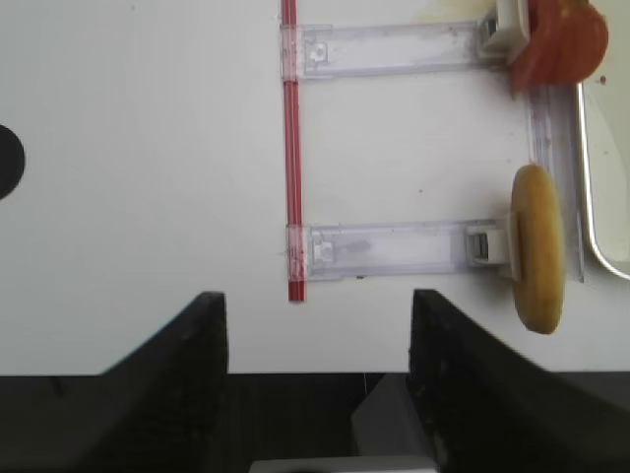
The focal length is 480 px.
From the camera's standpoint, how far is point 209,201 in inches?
13.25

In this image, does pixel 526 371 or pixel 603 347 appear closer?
pixel 526 371

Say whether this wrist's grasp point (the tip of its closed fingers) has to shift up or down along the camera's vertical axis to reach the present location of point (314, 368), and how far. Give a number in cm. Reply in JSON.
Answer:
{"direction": "down", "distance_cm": 7.6}

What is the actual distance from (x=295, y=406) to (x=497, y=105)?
2.567ft

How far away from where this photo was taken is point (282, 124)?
33.7 cm

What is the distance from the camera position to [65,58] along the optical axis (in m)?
0.350

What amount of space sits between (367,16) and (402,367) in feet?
0.791

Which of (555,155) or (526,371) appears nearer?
(526,371)

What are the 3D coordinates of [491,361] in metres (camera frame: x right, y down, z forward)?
(0.030, 0.025, 0.082)

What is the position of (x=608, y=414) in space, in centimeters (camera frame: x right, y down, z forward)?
(3.9, 2.7, 6.5)

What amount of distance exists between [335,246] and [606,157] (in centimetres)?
18.9

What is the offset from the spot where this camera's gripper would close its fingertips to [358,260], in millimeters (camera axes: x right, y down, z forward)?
(28, 4, 207)

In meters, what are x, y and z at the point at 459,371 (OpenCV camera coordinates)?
(0.025, 0.028, 0.086)

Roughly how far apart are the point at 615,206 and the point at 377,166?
15.7cm

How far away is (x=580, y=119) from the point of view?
312mm

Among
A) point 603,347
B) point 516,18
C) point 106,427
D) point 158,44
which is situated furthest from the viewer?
point 158,44

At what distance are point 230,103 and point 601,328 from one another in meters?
0.290

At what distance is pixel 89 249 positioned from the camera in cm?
34.0

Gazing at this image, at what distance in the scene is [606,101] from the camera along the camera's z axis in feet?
1.061

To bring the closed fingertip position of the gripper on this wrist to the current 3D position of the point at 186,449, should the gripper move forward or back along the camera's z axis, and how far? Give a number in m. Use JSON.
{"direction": "back", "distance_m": 0.034}

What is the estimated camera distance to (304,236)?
330 mm

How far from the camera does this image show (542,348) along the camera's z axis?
0.318 meters

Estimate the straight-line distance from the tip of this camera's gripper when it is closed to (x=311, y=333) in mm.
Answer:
213

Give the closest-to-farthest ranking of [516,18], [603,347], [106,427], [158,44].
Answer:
[106,427]
[516,18]
[603,347]
[158,44]

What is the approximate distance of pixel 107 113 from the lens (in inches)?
13.58

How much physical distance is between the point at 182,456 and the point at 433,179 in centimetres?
27.2

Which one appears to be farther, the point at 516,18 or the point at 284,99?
the point at 284,99
